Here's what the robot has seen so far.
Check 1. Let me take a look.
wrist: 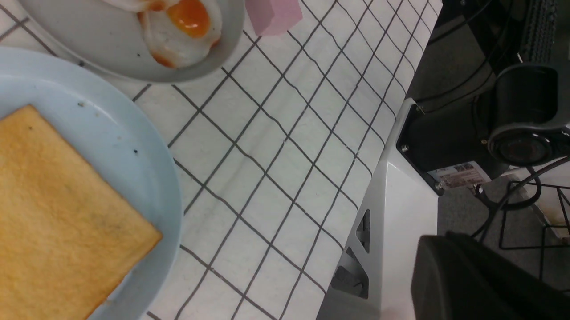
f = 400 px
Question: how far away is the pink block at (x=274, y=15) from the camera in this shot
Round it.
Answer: About 0.37 metres

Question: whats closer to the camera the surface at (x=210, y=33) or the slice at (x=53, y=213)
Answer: The slice at (x=53, y=213)

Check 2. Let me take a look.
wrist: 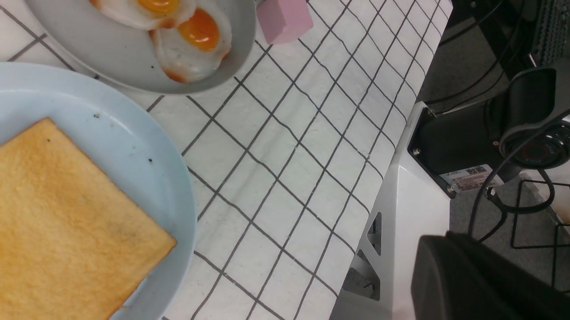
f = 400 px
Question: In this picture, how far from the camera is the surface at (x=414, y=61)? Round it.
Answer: About 0.55 metres

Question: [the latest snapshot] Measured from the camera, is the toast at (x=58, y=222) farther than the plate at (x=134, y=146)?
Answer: No

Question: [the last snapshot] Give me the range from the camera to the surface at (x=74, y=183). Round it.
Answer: About 0.24 metres

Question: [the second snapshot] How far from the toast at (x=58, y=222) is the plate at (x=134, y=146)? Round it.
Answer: About 0.08 metres

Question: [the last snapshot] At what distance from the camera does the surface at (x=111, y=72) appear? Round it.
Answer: About 0.28 metres

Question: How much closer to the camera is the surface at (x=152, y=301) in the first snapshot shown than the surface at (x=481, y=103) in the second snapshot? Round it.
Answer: 0.19 metres

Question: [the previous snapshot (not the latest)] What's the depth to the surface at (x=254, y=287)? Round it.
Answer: About 0.33 metres

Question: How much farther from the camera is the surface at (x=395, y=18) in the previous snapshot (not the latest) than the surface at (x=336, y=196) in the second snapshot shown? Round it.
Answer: 0.15 metres

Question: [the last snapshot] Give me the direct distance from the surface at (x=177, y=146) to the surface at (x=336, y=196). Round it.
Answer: About 0.18 metres

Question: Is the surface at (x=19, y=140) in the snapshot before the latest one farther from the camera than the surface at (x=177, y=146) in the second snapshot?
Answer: No

